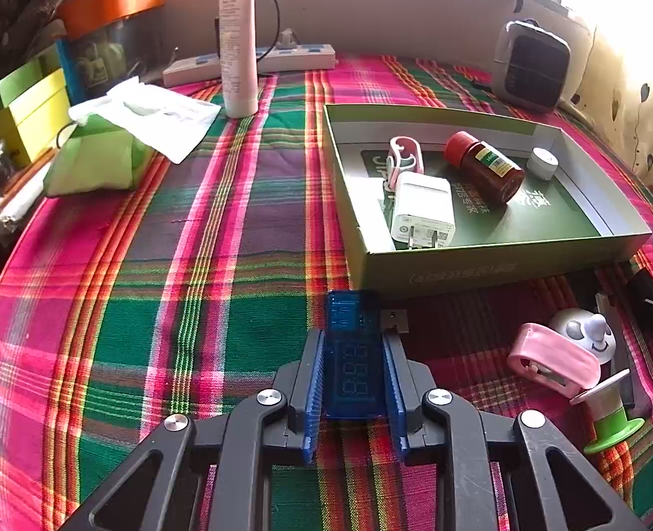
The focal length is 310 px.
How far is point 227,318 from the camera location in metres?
0.136

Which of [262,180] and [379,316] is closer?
[379,316]

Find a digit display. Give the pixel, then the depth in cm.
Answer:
(354, 344), 11.4 cm

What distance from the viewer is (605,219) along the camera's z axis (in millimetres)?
185

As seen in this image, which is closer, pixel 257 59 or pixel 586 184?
pixel 586 184

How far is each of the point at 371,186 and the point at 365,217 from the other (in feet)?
0.101

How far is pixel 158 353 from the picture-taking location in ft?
0.405

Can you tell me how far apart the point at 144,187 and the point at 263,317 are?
15.0cm

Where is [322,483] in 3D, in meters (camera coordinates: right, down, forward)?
(-0.003, 0.081, 0.093)

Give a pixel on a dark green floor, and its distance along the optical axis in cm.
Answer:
[484, 226], 17.4 cm

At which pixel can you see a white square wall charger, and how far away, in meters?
(423, 209), 0.151 meters

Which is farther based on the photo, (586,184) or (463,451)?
(586,184)

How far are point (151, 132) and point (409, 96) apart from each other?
27.4 cm

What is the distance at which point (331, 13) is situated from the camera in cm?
42.3

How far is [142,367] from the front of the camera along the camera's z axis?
0.119 metres

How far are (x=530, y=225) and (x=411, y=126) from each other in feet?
0.389

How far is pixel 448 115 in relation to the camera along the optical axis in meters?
0.212

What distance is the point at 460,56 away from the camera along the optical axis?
17.95 inches

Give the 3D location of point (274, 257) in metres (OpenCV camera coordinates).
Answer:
(-0.027, -0.004, 0.158)

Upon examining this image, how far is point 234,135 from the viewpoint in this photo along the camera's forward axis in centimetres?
24.1
